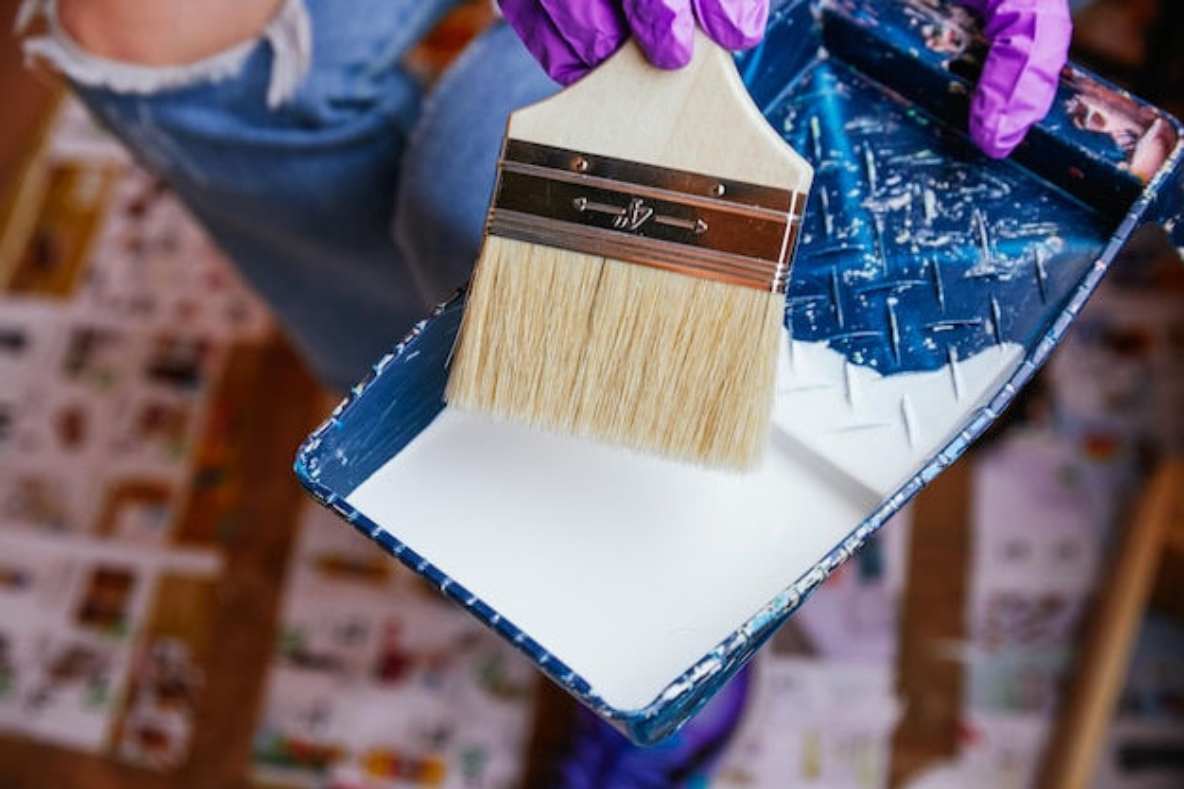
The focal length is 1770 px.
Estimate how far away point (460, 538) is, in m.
0.630
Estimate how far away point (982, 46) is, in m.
0.660
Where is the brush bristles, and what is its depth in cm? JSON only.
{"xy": [621, 354], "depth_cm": 60.3}
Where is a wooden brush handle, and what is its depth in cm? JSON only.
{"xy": [666, 118], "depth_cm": 59.6}
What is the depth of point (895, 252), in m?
0.666
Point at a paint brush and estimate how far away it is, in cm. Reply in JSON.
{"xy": [638, 263], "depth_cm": 59.6}
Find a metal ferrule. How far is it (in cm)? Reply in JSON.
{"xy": [647, 216], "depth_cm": 59.3}
